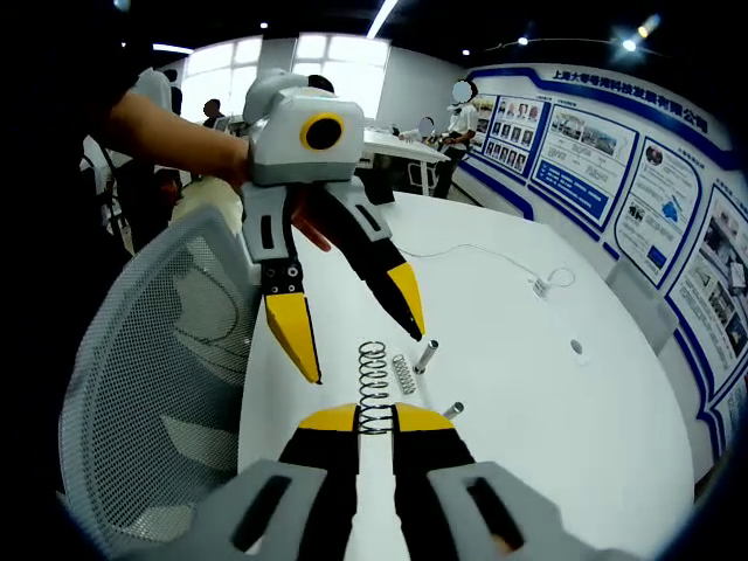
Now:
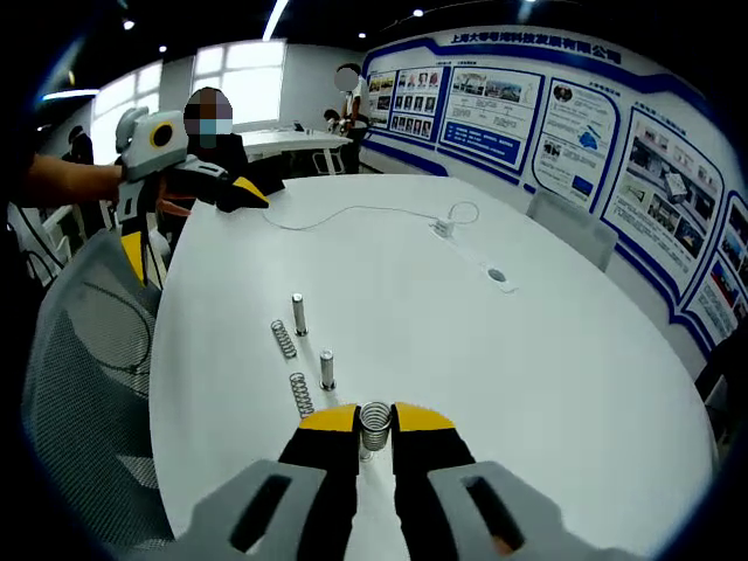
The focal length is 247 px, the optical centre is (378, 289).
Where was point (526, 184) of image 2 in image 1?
[606, 242]
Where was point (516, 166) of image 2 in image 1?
[599, 222]
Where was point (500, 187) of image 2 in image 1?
[581, 240]
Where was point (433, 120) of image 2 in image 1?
[527, 155]
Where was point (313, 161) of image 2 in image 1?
[407, 170]
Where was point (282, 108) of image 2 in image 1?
[380, 108]
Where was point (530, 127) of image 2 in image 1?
[619, 185]
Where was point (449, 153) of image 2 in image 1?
[538, 193]
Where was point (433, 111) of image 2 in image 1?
[529, 146]
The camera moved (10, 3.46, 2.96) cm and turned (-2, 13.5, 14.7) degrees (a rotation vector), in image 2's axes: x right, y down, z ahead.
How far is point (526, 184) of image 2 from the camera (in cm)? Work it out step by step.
Same point in image 1: (606, 242)
Lens distortion: too large to triangulate
Depth by eye ≈ 178.2 cm
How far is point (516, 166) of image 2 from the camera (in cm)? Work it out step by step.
Same point in image 1: (599, 222)
Lens distortion: too large to triangulate
Depth by eye ≈ 180.9 cm
